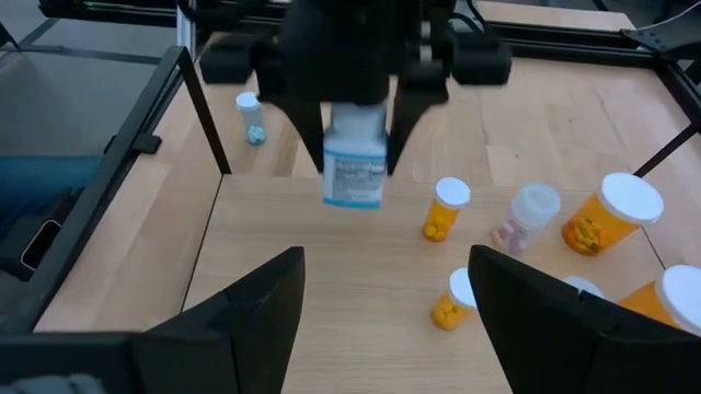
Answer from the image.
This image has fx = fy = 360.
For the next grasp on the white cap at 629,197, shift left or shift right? Right
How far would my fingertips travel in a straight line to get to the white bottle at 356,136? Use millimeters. ~149 mm
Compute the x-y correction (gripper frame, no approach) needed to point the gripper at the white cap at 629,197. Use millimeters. Right by 200 mm, then down by 37 mm
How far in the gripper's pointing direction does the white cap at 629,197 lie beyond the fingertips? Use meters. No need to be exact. ~0.16 m
